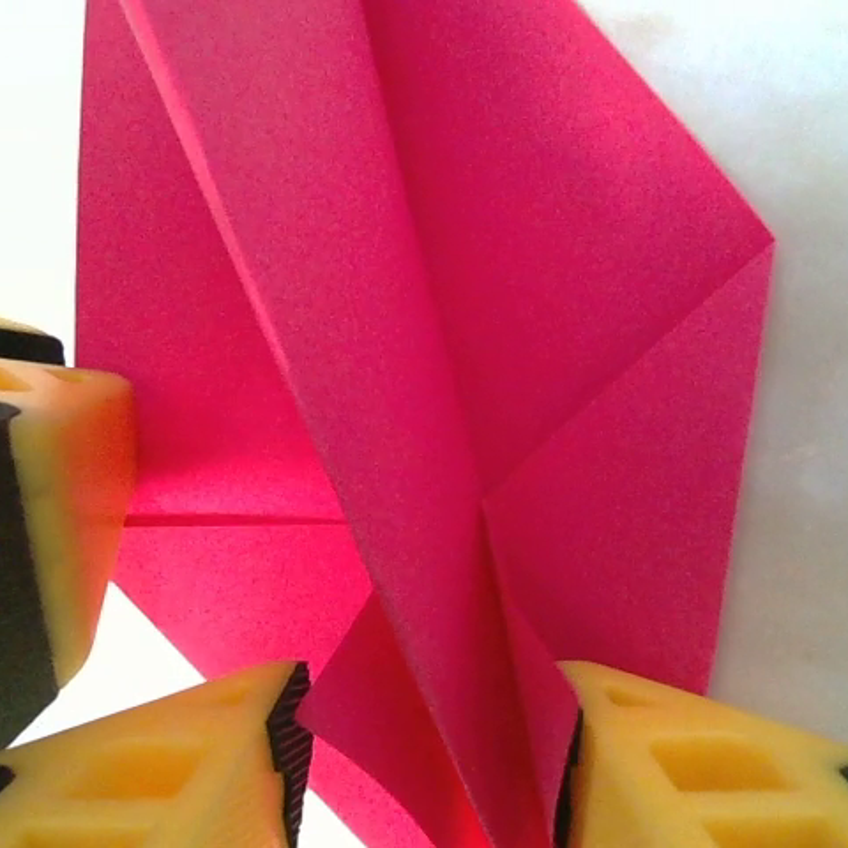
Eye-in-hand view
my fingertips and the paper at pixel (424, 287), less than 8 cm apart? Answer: Yes
